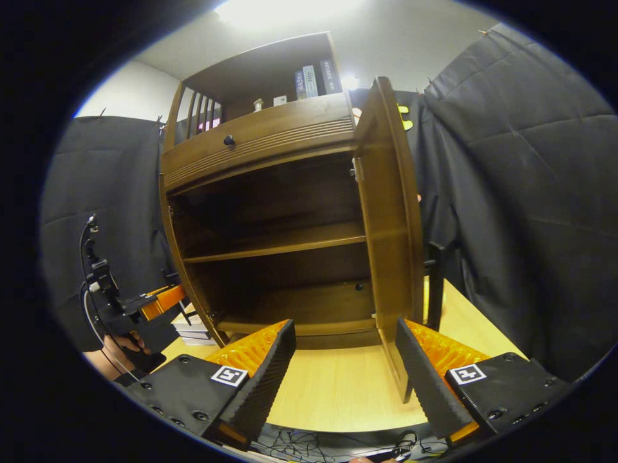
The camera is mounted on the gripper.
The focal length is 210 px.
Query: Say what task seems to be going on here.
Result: Someone seems to be using hand-held grippers to open or close the doors of a wooden cabinet.
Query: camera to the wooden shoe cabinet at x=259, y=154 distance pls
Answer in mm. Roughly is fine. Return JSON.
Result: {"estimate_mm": 448}
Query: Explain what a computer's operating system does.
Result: An operating system manages a computer's hardware and lets other programs run on it.
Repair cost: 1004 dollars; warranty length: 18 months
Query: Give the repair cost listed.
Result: The repair cost is 1004 dollars.
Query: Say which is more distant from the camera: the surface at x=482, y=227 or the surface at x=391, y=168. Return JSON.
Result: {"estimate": "surface at x=482, y=227"}
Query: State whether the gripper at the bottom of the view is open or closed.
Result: The gripper is open, with a wide gap between its two fingers.
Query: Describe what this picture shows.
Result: A fisheye view shows an empty brown wooden cabinet standing open on a light wooden surface, with dark curtains around it, a gripper's two orange and black fingers in front, and another gripper held by a hand at the left.
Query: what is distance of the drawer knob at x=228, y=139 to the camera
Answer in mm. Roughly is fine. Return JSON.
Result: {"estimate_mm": 440}
